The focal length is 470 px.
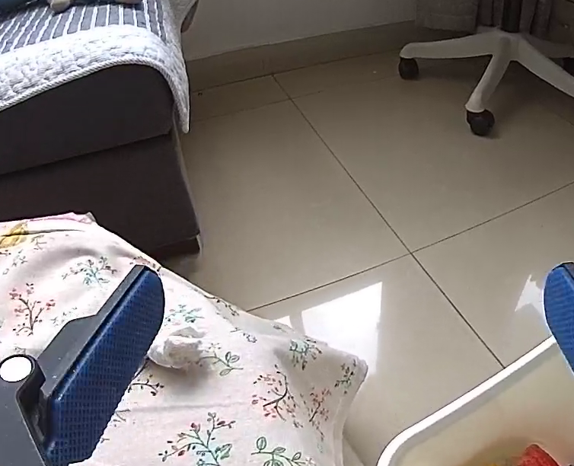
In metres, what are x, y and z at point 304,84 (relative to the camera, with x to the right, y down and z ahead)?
(0.042, -0.398, 1.221)

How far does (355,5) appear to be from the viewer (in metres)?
1.23

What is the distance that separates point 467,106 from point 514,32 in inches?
10.61

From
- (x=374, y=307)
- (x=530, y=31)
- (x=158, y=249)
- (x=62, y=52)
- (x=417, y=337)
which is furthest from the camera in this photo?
(x=530, y=31)

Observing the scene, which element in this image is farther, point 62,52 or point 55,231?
point 62,52

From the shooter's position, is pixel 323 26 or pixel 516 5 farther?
pixel 323 26

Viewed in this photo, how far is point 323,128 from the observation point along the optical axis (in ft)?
3.46

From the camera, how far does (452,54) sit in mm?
1121

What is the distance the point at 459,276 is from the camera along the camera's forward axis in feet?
2.33

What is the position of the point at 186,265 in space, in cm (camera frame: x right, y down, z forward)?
(-17.1, 5.8, 78.9)

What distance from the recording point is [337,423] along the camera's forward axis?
449 millimetres

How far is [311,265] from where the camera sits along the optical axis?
76.6 centimetres

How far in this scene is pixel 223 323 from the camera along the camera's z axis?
38.8 centimetres

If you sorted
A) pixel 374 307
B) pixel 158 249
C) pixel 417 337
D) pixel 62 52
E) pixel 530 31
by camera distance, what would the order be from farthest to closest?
pixel 530 31 > pixel 158 249 > pixel 374 307 > pixel 417 337 > pixel 62 52

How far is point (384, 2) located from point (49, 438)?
141.1 cm

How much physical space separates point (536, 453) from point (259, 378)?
30.6 centimetres

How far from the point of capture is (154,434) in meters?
0.31

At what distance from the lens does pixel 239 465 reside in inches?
11.34

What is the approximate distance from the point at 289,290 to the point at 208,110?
621 millimetres

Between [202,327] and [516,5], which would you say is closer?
[202,327]

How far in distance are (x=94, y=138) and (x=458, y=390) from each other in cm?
58.3

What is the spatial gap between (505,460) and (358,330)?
0.30 metres

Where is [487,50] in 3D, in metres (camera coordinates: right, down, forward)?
(0.509, -0.456, 1.055)
